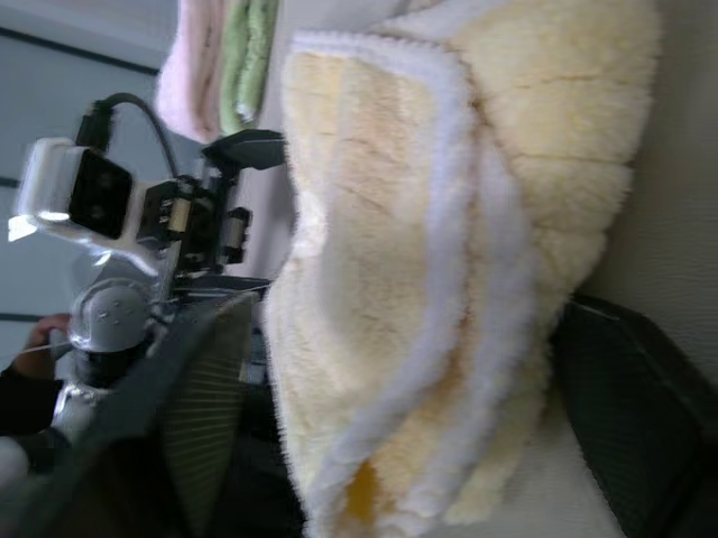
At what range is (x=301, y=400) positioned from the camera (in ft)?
0.349

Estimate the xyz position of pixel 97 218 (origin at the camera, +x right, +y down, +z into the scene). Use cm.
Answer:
(-13.4, -2.6, 22.9)

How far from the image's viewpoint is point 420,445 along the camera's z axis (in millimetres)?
80

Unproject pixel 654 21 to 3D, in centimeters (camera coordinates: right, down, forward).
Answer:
(4.8, -3.9, 7.0)

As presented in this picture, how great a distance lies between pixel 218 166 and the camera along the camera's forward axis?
0.271 m

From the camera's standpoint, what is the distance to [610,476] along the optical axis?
72mm

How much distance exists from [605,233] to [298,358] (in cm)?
7.3

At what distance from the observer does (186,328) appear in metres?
0.072

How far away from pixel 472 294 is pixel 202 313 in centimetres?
4.7

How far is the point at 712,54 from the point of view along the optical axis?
0.218 feet

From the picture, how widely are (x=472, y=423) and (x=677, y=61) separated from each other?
0.068m

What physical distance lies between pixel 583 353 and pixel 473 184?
3.4 cm

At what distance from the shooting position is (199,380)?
68mm

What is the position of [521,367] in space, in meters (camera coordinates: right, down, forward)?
(0.029, 0.017, 0.075)

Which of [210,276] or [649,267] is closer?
[649,267]

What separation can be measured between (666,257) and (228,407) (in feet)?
0.264

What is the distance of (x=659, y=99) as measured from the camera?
2.83 inches

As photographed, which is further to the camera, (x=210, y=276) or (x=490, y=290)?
(x=210, y=276)

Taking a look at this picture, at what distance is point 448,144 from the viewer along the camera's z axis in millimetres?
78

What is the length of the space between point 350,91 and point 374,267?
0.042m
